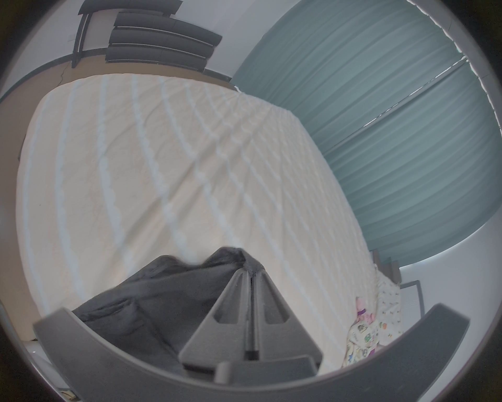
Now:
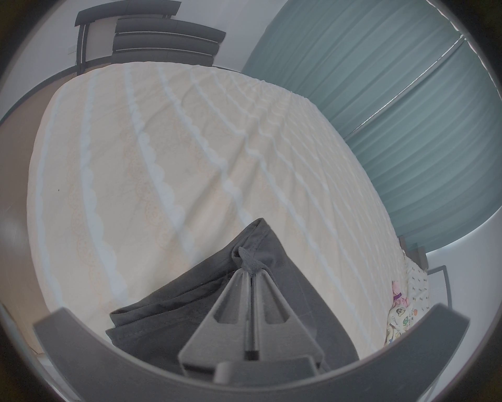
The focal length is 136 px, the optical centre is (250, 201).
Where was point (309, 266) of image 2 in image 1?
hidden
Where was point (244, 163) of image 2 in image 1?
[188, 187]
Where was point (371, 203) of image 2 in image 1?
[340, 220]
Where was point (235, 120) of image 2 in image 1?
[193, 140]
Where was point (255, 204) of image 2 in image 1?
[191, 227]
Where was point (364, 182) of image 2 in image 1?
[336, 198]
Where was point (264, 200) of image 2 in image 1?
[201, 223]
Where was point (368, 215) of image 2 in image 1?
[333, 233]
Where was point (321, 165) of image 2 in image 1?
[282, 184]
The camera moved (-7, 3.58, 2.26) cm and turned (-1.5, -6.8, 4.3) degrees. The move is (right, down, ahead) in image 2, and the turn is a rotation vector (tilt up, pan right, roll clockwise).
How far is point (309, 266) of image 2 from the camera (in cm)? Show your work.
Same point in image 1: hidden, so can't triangulate
Estimated depth ≈ 18.6 cm
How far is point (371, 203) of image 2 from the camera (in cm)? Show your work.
Same point in image 1: (340, 220)
Lens distortion: too large to triangulate
Estimated depth ≈ 56.6 cm
